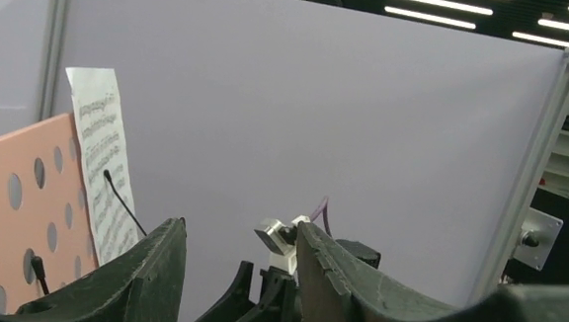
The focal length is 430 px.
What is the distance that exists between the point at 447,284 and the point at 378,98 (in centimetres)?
39.1

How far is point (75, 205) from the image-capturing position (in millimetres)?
319

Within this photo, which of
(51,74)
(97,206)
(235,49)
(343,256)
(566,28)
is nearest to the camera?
(343,256)

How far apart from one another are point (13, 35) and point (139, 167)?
0.379 meters

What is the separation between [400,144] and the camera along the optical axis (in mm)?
847

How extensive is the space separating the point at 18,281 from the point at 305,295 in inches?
6.30

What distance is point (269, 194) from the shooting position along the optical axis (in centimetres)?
90.3

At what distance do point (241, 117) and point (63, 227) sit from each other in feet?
2.066

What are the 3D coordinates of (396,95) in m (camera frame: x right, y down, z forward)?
(0.211, -0.124, 0.838)

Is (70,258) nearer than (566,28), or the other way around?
(70,258)

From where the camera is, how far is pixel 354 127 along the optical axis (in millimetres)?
858

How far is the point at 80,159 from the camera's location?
0.345 meters

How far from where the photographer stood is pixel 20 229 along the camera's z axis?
0.210m

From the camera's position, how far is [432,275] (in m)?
0.862

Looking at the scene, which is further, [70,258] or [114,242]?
[114,242]

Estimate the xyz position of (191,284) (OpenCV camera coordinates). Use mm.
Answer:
(-217, 287, 962)

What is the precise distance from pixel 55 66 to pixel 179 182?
400 millimetres

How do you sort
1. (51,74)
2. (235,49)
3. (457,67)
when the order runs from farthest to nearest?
(51,74) → (235,49) → (457,67)

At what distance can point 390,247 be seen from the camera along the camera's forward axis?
2.858 feet

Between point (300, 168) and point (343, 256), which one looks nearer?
point (343, 256)

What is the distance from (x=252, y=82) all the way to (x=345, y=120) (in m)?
0.204

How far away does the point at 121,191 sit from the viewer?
0.501m

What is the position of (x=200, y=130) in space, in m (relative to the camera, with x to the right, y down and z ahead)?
(-0.184, -0.065, 0.913)
